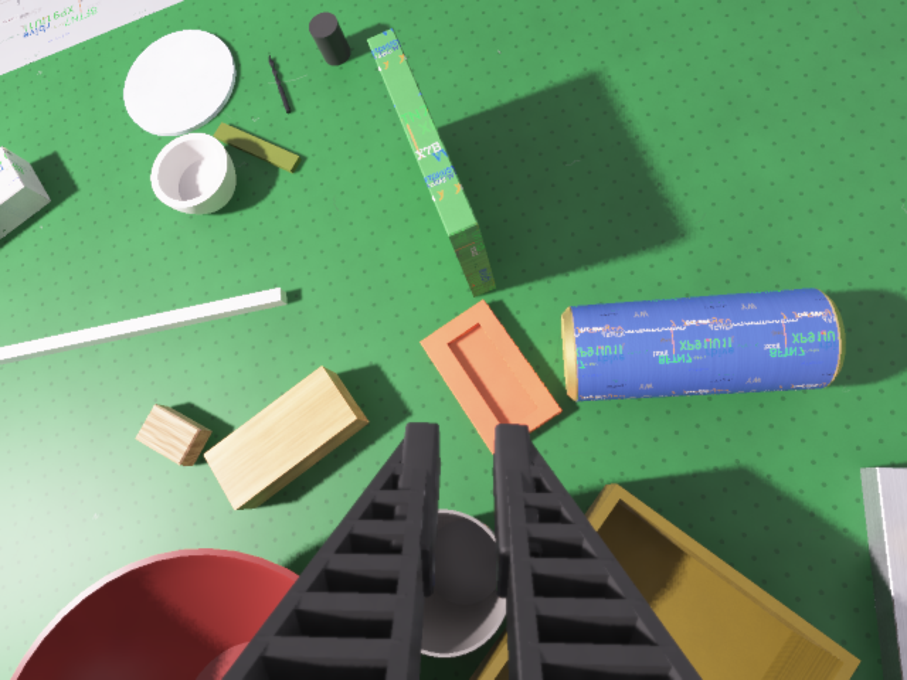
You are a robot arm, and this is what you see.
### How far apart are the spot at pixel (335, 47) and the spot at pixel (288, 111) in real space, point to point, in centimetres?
~5.6 cm.

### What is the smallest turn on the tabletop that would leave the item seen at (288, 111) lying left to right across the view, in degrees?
~69 deg.

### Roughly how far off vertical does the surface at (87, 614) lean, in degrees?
~24 deg.

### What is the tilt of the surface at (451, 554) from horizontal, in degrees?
~0 deg.

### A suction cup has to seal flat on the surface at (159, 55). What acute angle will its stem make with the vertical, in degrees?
~0 deg.

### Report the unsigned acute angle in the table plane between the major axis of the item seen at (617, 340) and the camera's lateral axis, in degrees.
~2 deg.

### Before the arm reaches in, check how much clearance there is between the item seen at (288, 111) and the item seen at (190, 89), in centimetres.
~2.7 cm.

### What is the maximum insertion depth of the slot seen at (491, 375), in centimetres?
~0.5 cm.

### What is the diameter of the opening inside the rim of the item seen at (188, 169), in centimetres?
~4.7 cm.

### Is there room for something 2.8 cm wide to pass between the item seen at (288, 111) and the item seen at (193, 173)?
Yes.

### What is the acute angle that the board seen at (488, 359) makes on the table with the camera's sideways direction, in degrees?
~57 deg.

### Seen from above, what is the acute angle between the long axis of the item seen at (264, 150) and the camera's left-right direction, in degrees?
~29 deg.

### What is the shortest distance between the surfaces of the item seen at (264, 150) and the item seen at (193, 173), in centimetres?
~1.0 cm.

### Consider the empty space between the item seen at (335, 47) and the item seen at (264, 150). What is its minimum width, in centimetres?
~7.5 cm.

